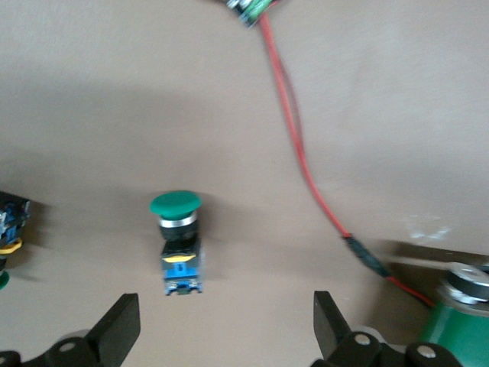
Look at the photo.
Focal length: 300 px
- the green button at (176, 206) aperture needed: 38 millimeters.
